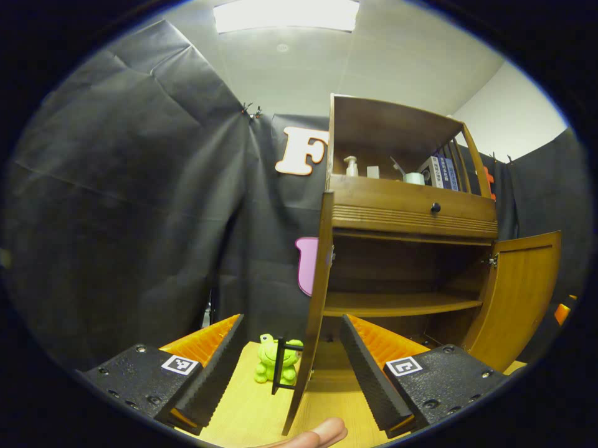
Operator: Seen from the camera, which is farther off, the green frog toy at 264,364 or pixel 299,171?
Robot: pixel 299,171
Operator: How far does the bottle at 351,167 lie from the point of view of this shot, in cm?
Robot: approx. 73.6 centimeters
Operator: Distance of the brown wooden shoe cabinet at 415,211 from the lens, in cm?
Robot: approx. 43.8 centimeters
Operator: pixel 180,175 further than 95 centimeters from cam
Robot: no
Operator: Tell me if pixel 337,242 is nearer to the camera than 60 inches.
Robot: yes
